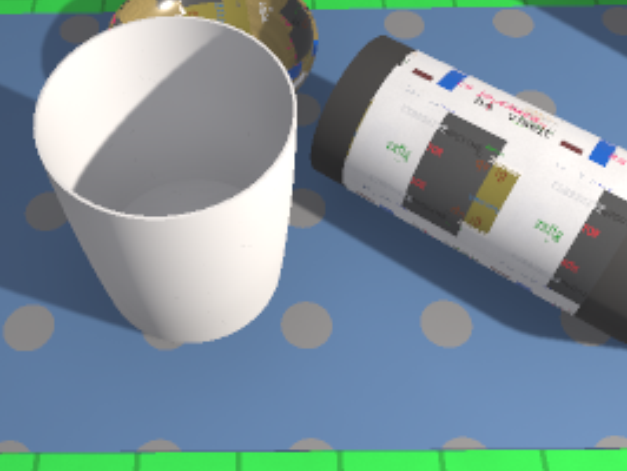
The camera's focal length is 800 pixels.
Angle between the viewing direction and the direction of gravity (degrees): 31 deg
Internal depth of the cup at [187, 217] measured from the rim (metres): 0.087 m
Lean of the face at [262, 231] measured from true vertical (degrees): 2 deg
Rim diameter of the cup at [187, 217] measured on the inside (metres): 0.077 m
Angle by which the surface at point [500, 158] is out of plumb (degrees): 66 deg
